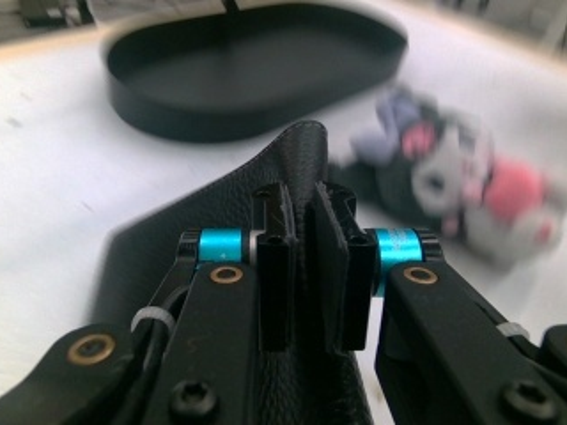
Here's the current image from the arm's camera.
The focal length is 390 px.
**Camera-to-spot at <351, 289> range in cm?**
8.1 cm or so.

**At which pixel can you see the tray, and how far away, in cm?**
<156, 107>, 24.0 cm

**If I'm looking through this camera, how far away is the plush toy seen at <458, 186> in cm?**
Roughly 20.5 cm from the viewpoint.

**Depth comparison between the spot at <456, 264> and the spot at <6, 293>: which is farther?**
the spot at <456, 264>

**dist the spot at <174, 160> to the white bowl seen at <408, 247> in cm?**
No white bowl in view, so I can't say.

